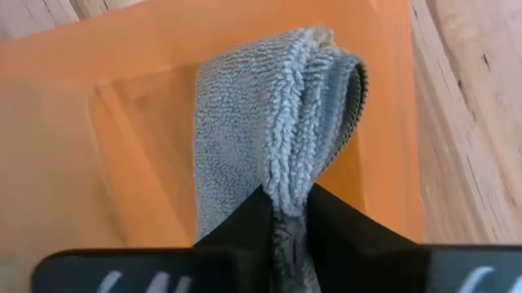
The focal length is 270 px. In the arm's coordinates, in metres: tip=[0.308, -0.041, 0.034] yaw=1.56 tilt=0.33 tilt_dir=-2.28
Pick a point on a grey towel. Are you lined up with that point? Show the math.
Grey towel: pixel (281, 88)
Spot straight below the gripper: (290, 192)
Error right in the image ≈ -0.001 m
Error up in the image ≈ 0.041 m
Image right, in the arm's axes = (cos(yaw), sin(yaw)) = (cos(1.56), sin(1.56)) = (0.011, 1.000)
Image up, in the arm's axes = (-sin(yaw), cos(yaw)) = (-1.000, 0.011)
Move = error right × image right + error up × image up = -0.001 × (0.011, 1.000) + 0.041 × (-1.000, 0.011) = (-0.041, -0.001) m
Goal = tip + move = (0.308, -0.041) + (-0.041, -0.001) = (0.267, -0.042) m
Distance to move = √((-0.041)² + (-0.001)²) = 0.041 m
Lined up (within 0.02 m)? 0.041 ≥ 0.02, so no
